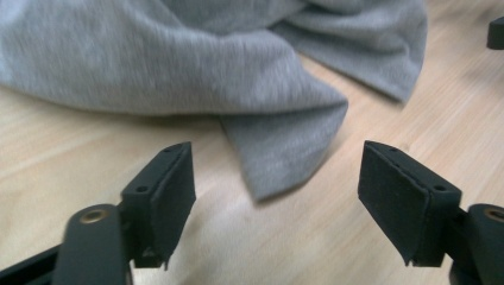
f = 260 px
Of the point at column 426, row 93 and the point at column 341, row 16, the point at column 341, row 16 is higher.
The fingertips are 2 centimeters off the work surface.
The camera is 12 centimeters above the work surface.
